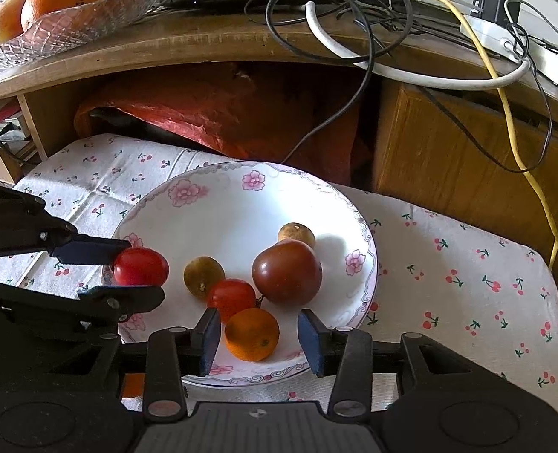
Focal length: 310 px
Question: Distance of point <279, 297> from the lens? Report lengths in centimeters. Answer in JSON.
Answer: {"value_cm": 18.1}

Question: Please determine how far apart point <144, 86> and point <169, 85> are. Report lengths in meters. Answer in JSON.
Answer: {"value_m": 0.035}

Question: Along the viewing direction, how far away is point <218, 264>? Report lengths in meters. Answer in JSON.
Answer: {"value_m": 0.202}

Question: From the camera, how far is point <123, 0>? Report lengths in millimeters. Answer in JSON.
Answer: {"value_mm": 199}

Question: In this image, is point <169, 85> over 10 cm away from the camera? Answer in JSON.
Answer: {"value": true}

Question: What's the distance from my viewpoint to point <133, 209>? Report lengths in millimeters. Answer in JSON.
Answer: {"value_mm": 221}

